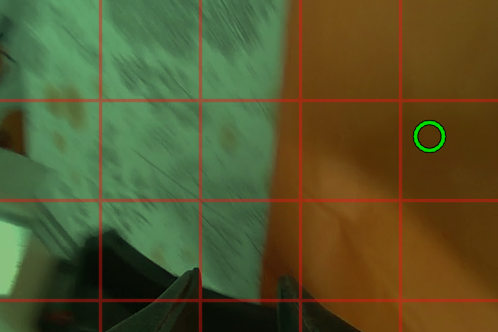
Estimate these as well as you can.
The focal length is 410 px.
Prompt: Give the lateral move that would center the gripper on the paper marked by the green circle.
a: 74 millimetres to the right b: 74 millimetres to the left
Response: a

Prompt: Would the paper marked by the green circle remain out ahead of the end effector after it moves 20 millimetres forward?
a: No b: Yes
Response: b

